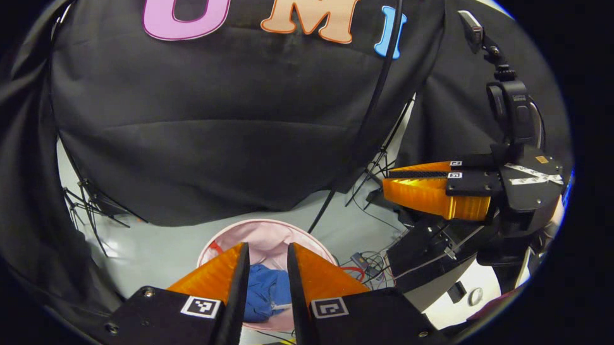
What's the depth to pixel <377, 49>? 55.0 centimeters
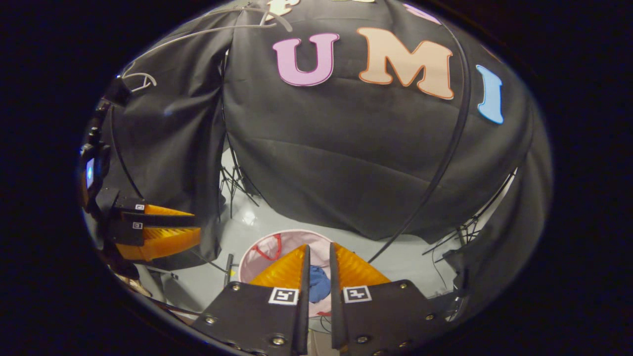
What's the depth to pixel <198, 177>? 67.9 centimeters
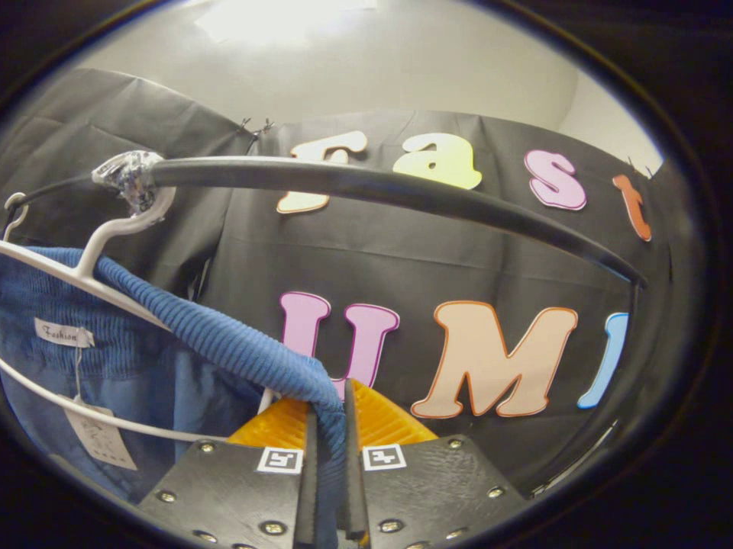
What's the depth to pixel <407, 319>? 50.1 centimeters
